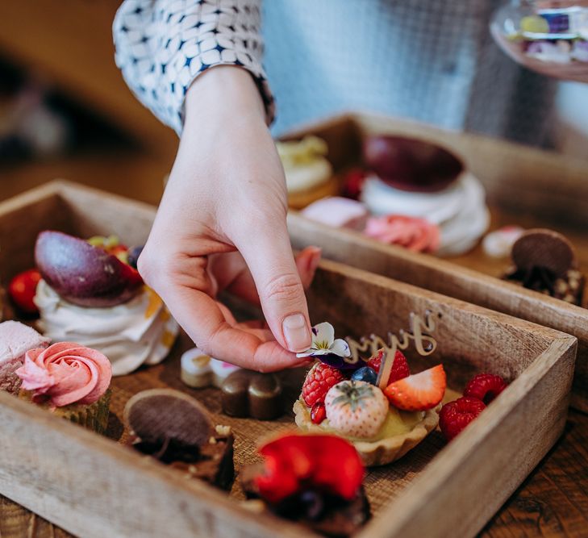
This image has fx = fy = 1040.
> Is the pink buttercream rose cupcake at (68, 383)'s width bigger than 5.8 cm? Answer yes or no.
no
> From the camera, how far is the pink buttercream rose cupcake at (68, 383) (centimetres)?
approximately 43.8 cm
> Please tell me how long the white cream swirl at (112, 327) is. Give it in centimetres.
approximately 6.8 cm
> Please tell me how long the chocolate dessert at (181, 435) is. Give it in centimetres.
approximately 5.0 cm
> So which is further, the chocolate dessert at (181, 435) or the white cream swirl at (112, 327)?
the white cream swirl
